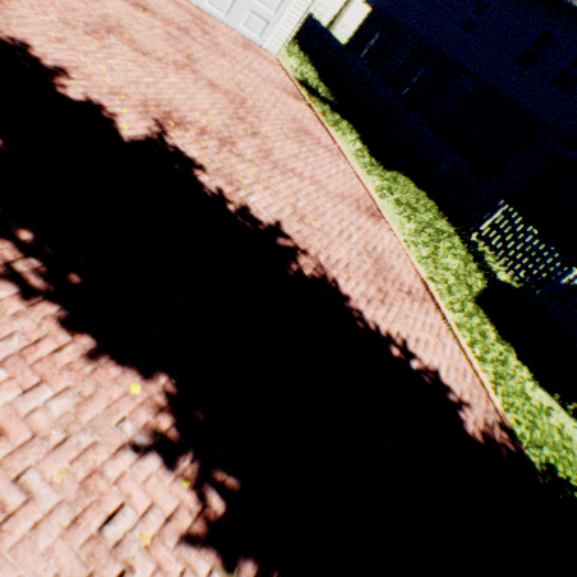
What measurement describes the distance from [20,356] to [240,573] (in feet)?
8.33

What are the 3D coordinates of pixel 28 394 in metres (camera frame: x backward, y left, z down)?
(-3.80, 2.11, 0.84)

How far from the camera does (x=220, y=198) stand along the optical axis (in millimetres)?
7464

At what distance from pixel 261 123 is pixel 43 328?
8063 mm

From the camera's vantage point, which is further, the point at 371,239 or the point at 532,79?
the point at 532,79

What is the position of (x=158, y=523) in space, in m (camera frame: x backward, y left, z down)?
(-4.02, 1.06, 1.83)

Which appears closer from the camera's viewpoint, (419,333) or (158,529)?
(158,529)

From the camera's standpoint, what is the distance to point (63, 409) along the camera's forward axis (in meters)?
3.93

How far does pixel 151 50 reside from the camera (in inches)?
378

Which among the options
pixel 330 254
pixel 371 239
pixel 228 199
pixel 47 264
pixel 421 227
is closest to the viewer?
pixel 47 264

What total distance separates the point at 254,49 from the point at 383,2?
1413cm

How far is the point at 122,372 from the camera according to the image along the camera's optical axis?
450cm

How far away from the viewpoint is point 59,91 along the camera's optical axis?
6358 mm

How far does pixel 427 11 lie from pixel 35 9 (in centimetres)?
2119

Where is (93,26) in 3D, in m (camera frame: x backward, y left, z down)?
(-8.54, 3.83, -5.16)

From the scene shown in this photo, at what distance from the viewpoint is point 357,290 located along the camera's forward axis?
852cm

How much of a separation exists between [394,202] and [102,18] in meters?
8.35

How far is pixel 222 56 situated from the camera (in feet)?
41.9

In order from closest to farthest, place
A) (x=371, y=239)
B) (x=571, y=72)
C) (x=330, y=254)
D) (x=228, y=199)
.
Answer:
(x=228, y=199) → (x=330, y=254) → (x=371, y=239) → (x=571, y=72)

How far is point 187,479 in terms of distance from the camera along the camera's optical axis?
439cm

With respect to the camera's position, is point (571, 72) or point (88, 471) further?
point (571, 72)

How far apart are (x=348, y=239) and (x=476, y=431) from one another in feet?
12.4

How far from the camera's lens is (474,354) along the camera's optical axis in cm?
1010
